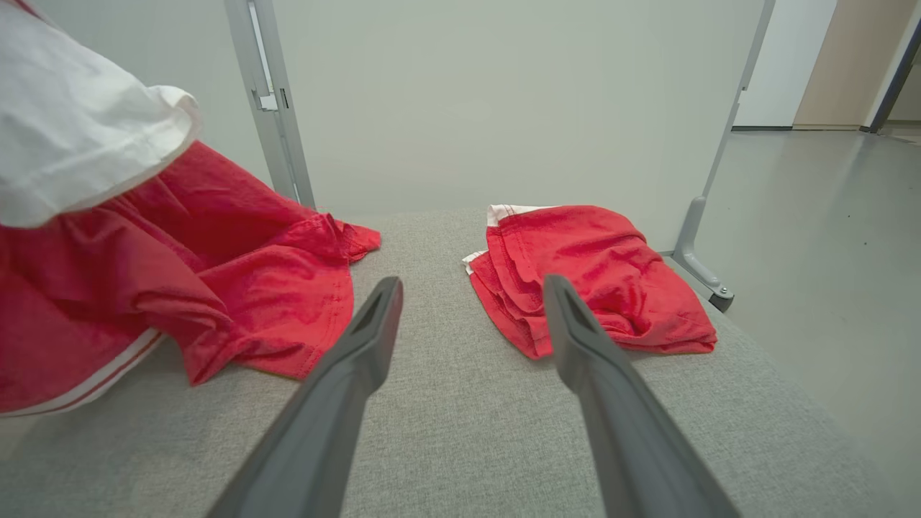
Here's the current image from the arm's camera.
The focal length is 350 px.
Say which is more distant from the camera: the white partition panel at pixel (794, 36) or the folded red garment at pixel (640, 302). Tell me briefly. It would be the white partition panel.
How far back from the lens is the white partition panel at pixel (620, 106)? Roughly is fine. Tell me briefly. The depth is 0.76 m.
